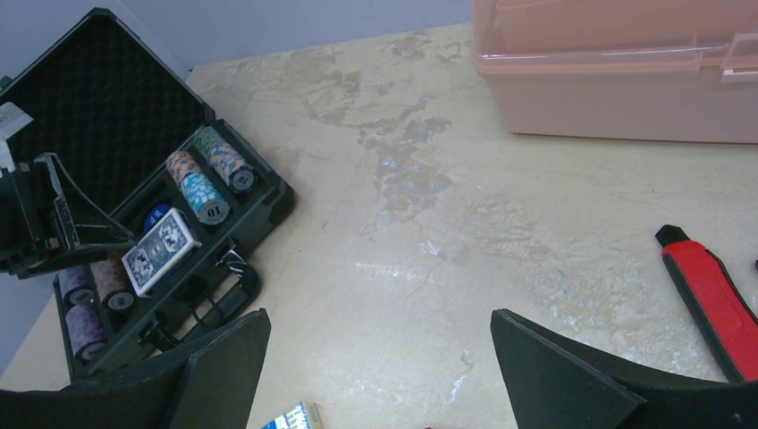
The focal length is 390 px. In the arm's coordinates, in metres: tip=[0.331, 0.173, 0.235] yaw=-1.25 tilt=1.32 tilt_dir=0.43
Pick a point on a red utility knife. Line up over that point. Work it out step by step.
Red utility knife: pixel (722, 315)
Spot straight below the gripper: (486, 395)
Offset right in the image ≈ 0.174 m
Offset up in the image ≈ 0.037 m
Image right, in the arm's axes = (cos(yaw), sin(yaw)) = (cos(-1.25), sin(-1.25)) = (0.315, -0.949)
Image up, in the arm's axes = (-sin(yaw), cos(yaw)) = (0.949, 0.315)
Move = offset right × image right + offset up × image up = 0.174 × (0.315, -0.949) + 0.037 × (0.949, 0.315) = (0.090, -0.153) m
Target = tip + move = (0.331, 0.173) + (0.090, -0.153) = (0.421, 0.020) m
Length of the move = √(0.090² + (-0.153)²) = 0.178 m
Already lined up (within 0.02 m)? 0.178 ≥ 0.02, so no
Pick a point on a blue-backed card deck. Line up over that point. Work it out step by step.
Blue-backed card deck: pixel (166, 243)
Spot straight below the gripper: (486, 395)
Offset right in the image ≈ -0.339 m
Offset up in the image ≈ 0.177 m
Image right, in the arm's axes = (cos(yaw), sin(yaw)) = (cos(-1.25), sin(-1.25)) = (0.315, -0.949)
Image up, in the arm's axes = (-sin(yaw), cos(yaw)) = (0.949, 0.315)
Move = offset right × image right + offset up × image up = -0.339 × (0.315, -0.949) + 0.177 × (0.949, 0.315) = (0.061, 0.377) m
Target = tip + move = (0.331, 0.173) + (0.061, 0.377) = (0.392, 0.550) m
Length of the move = √(0.061² + 0.377²) = 0.382 m
Already lined up (within 0.02 m)? 0.382 ≥ 0.02, so no
